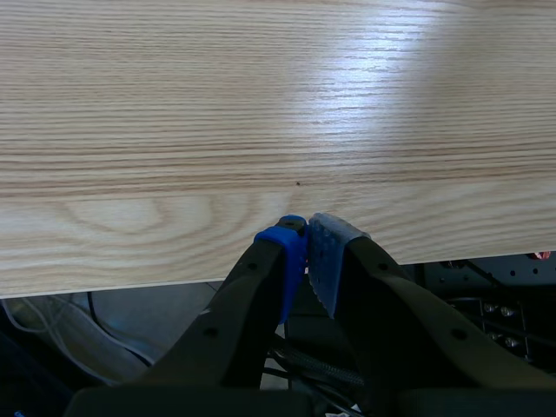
Operator: What's the depth to the point at <208, 193>?
Robot: 13.9 centimetres
Operator: Farther one, the point at <371, 270> or the point at <309, 336>?
Robot: The point at <309, 336>
Operator: Work out how far the point at <98, 188> is from the camera's viewpoint.
Robot: 13.3 centimetres
